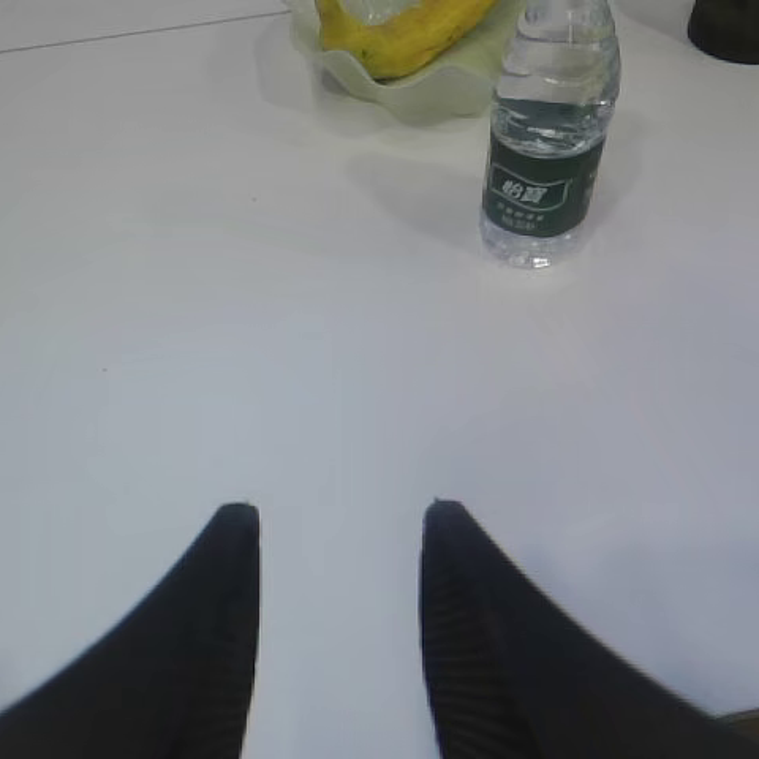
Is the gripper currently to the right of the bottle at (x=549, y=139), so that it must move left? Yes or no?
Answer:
No
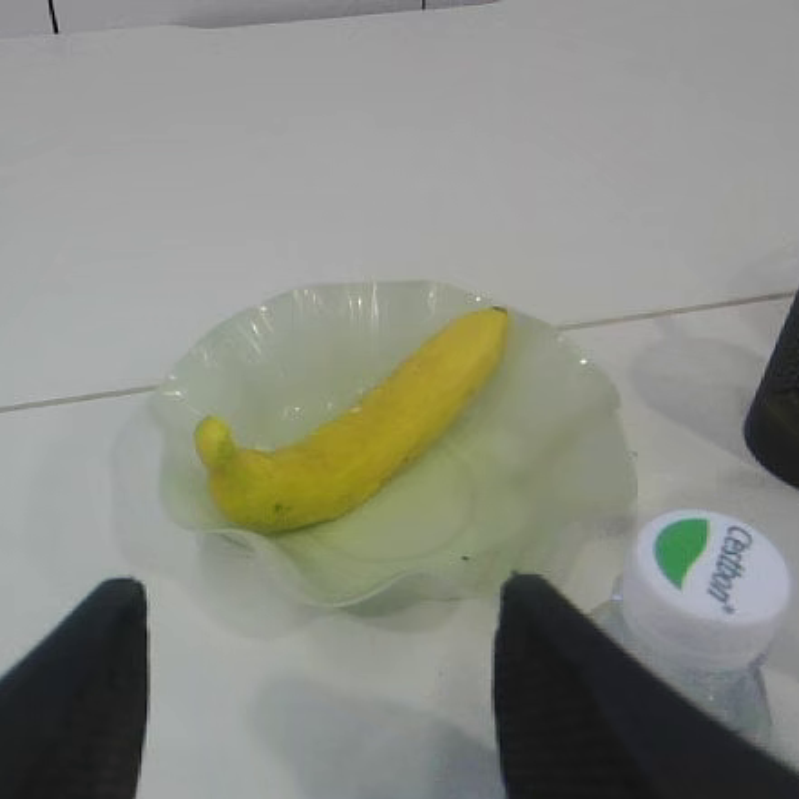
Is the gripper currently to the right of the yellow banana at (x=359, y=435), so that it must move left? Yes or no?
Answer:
No
